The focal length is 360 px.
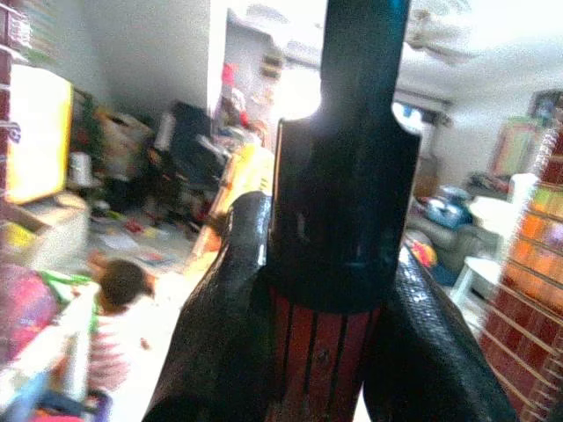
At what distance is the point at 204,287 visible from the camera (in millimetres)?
63

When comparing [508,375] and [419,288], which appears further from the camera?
[508,375]

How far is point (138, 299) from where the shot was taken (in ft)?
4.062

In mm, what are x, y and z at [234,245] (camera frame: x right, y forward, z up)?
(-10, 70, -7)

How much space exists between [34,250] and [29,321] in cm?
24.8

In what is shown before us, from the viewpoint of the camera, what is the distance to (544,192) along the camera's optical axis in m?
0.658

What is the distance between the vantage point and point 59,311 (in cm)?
93.0

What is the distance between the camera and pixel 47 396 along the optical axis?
1.083 metres

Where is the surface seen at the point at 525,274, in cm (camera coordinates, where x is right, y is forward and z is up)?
(45.1, 66.8, -11.7)

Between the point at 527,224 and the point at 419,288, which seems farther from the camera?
the point at 527,224

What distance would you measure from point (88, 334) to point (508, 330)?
114.1cm

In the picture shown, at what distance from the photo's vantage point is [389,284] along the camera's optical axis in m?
0.060

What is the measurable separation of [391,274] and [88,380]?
1.394 meters

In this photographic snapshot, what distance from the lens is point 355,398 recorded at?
0.220 ft

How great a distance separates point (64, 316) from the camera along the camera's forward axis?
3.064 feet

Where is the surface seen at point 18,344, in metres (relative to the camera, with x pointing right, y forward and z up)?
(-0.566, 0.762, -0.281)

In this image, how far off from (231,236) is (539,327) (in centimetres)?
72.9

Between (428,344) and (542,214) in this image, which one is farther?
(542,214)

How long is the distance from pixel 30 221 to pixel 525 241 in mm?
1239

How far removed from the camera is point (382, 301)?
0.061 m
